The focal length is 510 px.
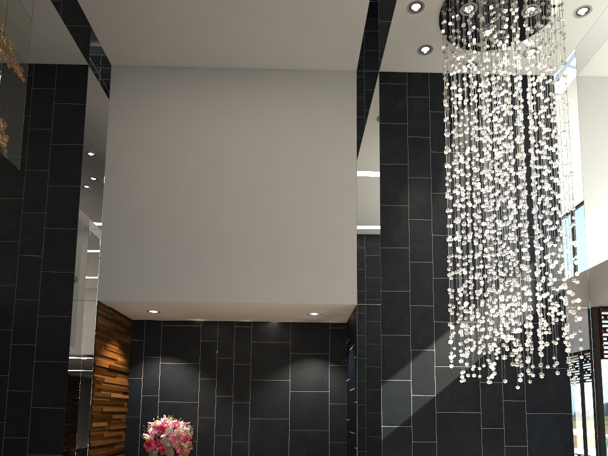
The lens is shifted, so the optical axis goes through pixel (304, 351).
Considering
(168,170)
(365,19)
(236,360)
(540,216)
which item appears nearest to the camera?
(540,216)

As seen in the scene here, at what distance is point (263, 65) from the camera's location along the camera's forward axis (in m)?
6.66

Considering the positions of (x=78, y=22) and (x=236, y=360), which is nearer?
(x=78, y=22)

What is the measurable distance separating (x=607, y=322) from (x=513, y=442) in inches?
76.2

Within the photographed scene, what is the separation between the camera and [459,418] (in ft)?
20.4

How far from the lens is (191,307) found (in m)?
6.65

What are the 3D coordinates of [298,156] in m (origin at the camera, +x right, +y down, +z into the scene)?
(-0.06, -2.50, 6.59)

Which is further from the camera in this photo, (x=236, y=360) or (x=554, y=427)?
(x=236, y=360)

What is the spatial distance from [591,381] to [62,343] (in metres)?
6.50

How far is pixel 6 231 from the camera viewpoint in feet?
21.0

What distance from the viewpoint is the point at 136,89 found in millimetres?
6660

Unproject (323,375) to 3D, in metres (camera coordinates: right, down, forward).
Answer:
(0.28, 0.36, 7.55)

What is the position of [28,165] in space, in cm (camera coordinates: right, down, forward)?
(-351, -236, 651)

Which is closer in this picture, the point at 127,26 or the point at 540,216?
the point at 540,216

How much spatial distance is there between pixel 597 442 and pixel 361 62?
561 centimetres

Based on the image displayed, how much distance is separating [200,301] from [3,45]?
3181 millimetres

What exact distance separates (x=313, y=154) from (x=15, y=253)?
155 inches

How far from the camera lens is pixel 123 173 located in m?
6.52

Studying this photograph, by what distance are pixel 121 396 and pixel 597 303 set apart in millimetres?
6322

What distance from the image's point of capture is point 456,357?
6.31m

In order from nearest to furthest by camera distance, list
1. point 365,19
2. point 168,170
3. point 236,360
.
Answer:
point 365,19
point 168,170
point 236,360

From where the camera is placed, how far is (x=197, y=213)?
6472mm

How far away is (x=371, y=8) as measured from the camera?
571 centimetres
